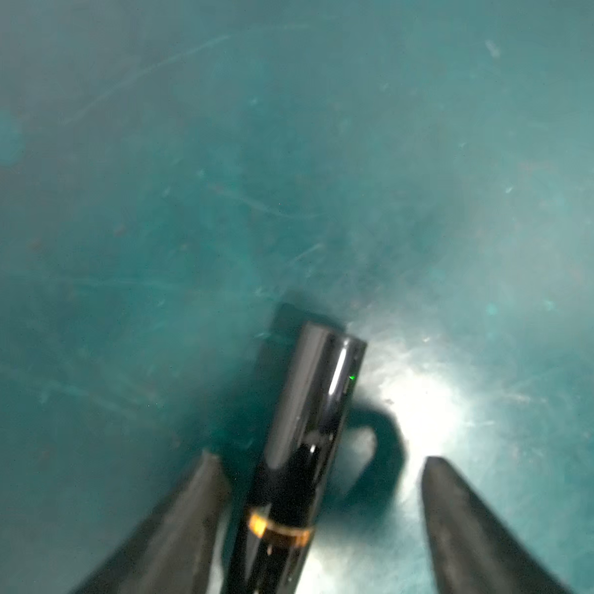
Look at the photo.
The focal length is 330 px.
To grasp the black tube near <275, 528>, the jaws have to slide left.
